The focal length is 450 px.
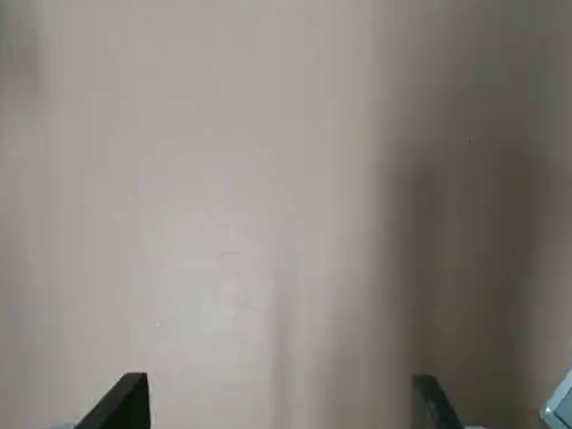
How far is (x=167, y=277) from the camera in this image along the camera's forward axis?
2.108 ft

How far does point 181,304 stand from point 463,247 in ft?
1.332

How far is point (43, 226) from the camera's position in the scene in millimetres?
648

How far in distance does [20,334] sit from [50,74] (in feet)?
1.220

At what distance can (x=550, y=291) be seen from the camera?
613mm

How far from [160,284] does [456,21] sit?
541 mm

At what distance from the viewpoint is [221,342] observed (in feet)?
2.114

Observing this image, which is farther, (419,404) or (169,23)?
(169,23)

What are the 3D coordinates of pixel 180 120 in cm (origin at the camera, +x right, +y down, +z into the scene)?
(-14.3, -12.8, 62.6)

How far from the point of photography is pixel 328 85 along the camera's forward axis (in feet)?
2.007

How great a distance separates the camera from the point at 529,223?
1.995 feet

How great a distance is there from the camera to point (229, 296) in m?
0.639

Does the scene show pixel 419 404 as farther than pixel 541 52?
No

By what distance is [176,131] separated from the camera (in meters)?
0.628

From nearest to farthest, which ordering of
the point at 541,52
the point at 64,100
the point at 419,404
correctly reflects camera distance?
1. the point at 419,404
2. the point at 541,52
3. the point at 64,100

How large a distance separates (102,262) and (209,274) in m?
0.153

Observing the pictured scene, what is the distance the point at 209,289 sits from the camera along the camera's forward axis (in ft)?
2.100

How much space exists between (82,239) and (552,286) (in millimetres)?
668

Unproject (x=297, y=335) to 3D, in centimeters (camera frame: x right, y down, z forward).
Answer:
(1.7, 17.4, 63.7)

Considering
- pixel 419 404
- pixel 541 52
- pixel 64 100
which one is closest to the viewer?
pixel 419 404

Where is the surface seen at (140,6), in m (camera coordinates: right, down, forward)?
(-0.193, -0.277, 0.620)

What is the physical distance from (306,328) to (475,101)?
390 mm
